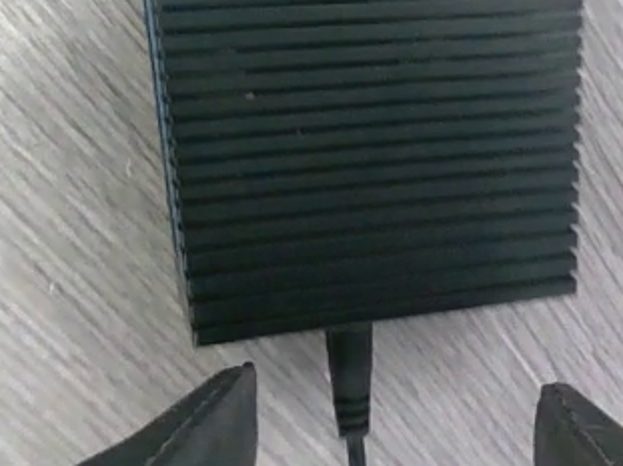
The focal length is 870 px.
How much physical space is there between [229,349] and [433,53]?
0.225ft

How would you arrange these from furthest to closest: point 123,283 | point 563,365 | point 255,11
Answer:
point 563,365 > point 123,283 > point 255,11

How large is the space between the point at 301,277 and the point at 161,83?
0.035 m

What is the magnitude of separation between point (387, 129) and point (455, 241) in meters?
0.022

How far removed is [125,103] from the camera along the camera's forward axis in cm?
15.1

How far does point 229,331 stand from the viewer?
0.446 ft

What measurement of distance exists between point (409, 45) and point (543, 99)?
0.024 m

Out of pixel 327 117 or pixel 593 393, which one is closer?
pixel 327 117

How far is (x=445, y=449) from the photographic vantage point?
182mm

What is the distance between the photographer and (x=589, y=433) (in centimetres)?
10.7

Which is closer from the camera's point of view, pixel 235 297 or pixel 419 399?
pixel 235 297

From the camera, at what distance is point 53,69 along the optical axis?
0.484 feet

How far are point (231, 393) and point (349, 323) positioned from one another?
22 millimetres

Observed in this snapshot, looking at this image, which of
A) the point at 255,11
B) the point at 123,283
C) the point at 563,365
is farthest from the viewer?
the point at 563,365

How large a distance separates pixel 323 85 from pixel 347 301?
0.112 feet

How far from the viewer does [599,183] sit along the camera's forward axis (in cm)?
17.3

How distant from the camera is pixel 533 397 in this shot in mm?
183

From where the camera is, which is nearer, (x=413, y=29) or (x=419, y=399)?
(x=413, y=29)

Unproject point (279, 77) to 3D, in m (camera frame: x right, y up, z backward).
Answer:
(-0.004, 0.022, -0.128)

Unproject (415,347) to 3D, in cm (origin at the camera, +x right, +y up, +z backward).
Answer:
(2.1, -2.3, -17.4)

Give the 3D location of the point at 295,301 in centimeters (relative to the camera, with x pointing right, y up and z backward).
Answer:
(-0.2, -1.1, -13.7)

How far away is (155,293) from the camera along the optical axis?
16.0 centimetres

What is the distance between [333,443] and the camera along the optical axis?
0.576ft
